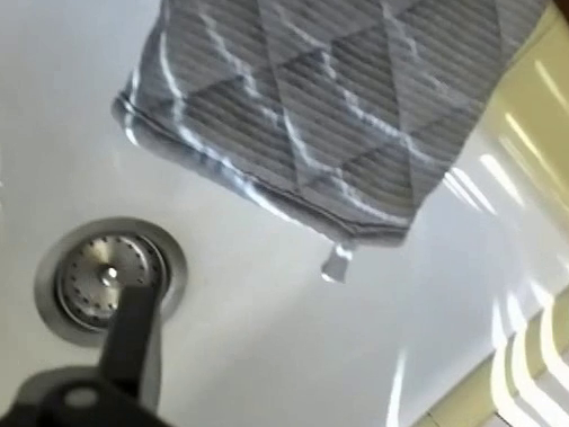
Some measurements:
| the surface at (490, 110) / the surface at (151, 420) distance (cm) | 32.2 |
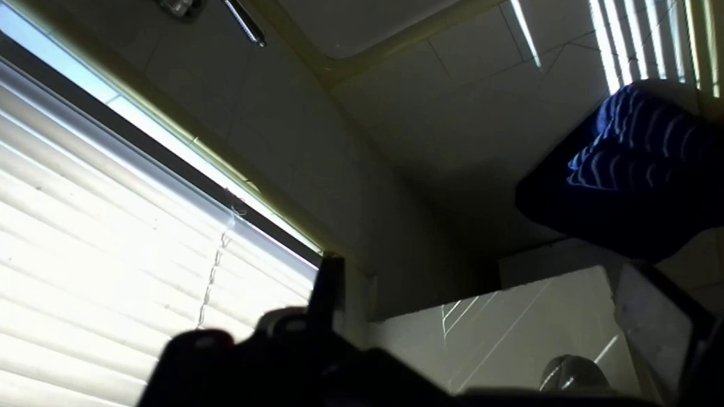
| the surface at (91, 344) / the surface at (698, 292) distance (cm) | 138.5 |
